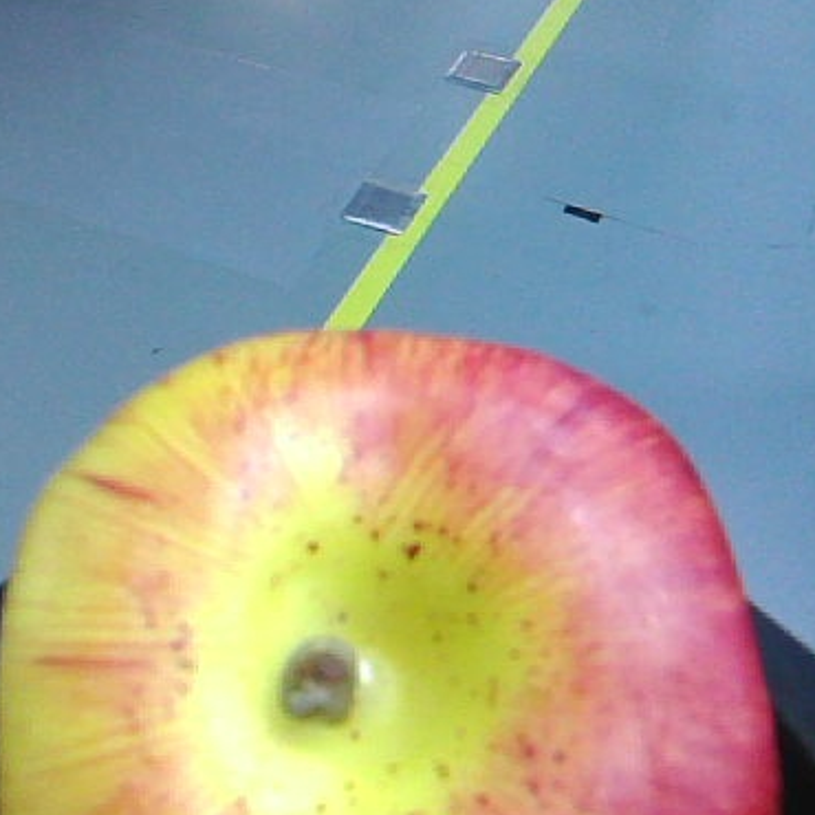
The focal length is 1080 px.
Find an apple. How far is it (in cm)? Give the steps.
Position in the image: (375, 644)
Edge pixels: (1, 629), (752, 629)
Size in pixels = 752 − 1 = 751 px
Actual size ≈ 6.4 cm
Depth = focal length × actual size ÷ size in pixels = 1080 × 6.4 ÷ 751 = 9.2 cm
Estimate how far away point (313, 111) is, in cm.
209.5
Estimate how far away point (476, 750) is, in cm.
8.7
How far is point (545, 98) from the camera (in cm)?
209.4
